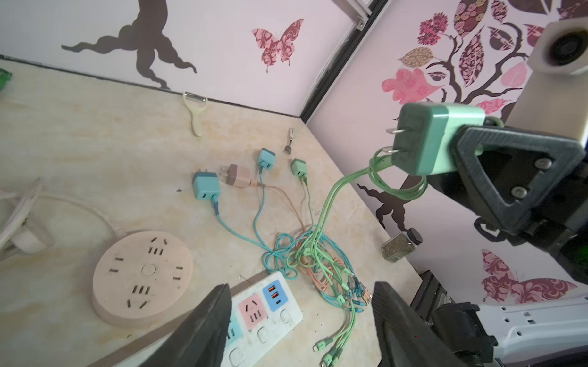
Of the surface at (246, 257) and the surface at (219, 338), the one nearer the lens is the surface at (219, 338).
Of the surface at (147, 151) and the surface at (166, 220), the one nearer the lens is the surface at (166, 220).
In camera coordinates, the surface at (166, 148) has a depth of 17.3 inches.
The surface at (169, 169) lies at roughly 16.3 inches from the camera.
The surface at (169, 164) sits 16.5 inches from the camera.
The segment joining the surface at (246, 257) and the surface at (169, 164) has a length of 8.8 inches.
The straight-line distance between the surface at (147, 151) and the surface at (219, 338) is 16.5 inches.
